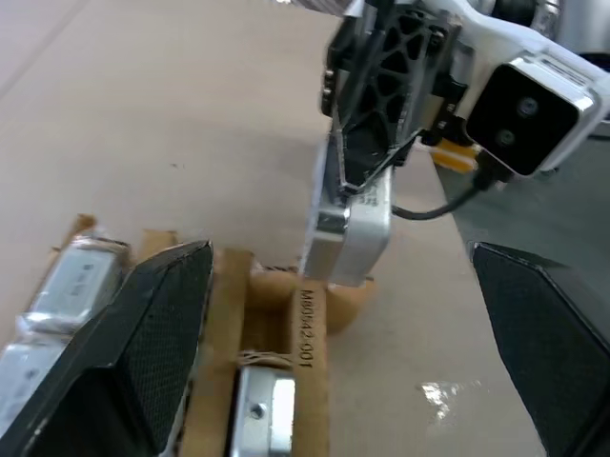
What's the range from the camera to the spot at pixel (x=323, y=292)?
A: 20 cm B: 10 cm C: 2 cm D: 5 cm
A
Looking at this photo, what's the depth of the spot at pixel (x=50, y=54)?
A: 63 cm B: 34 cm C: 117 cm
B
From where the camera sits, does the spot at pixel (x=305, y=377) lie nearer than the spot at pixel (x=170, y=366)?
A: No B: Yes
A
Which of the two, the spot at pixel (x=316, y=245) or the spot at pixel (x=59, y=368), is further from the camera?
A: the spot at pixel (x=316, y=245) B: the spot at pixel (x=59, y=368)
A
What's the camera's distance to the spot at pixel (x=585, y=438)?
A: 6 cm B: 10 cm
A
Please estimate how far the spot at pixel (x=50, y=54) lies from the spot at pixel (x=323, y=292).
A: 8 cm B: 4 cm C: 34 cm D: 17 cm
C
